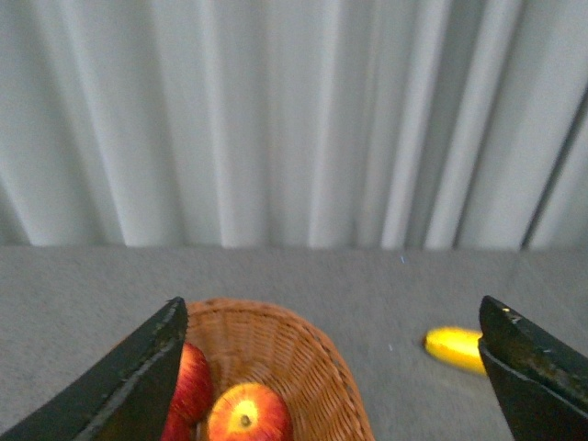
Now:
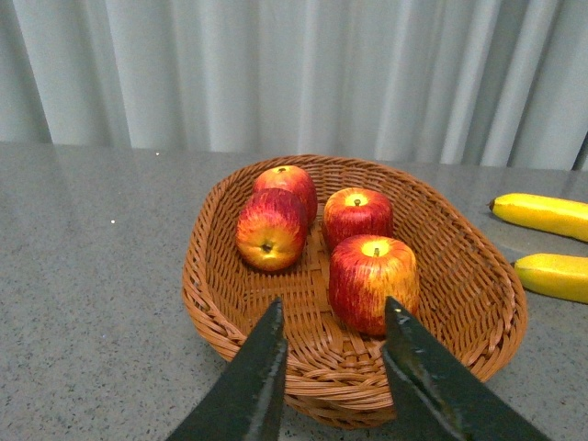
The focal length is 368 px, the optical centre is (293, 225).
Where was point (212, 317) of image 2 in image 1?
out of view
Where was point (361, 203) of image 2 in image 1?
[249, 424]
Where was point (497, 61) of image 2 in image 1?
[435, 143]
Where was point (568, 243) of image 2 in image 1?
hidden
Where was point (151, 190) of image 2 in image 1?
[39, 334]
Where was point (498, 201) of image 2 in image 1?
[429, 338]
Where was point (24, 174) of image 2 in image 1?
out of view
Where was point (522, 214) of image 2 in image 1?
[455, 356]
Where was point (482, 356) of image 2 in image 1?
out of view
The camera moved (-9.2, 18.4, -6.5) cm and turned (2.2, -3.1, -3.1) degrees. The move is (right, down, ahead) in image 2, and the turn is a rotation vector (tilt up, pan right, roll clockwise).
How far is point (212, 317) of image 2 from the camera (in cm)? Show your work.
Match in image 1: out of view, so can't triangulate
Depth ~ 21.4 cm
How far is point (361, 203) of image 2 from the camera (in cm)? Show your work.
Match in image 1: (249, 424)
Lens distortion: small
With the camera's turn undone = (249, 424) rotated by (-2.2, 3.1, 3.1) degrees = (257, 439)
Shift in y = 439 - 203 = 236 px
Pixels from centre = 439 - 225 = 214 px
Depth = (focal length * move down - pixels from centre * move ahead) / shift = (368 * 18.4 - 214 * (-6.5)) / 236 = (6771.2 - (-1391)) / 236 = 8162.2 / 236 = 34.6 cm
